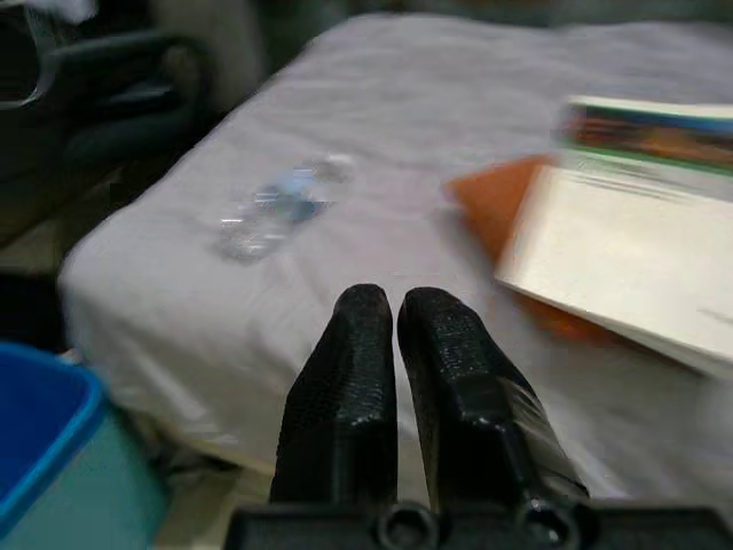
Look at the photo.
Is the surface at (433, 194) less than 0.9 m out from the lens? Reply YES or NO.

YES

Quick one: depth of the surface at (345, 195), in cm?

58.2 cm

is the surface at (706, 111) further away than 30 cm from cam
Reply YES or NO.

YES

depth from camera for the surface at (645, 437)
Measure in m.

0.361 m

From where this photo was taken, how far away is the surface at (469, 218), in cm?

47.5 cm

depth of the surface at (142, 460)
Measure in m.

0.712 m

